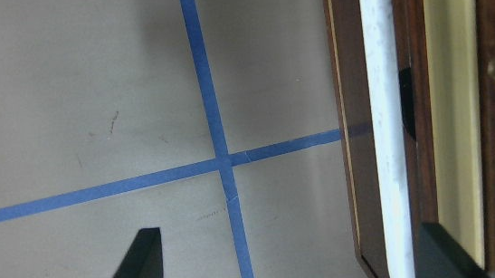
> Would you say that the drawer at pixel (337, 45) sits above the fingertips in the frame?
yes
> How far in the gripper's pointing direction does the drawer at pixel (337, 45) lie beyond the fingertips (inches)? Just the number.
5.8
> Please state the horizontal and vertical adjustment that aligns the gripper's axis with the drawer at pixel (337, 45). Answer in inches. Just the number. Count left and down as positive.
(-1.8, -2.7)
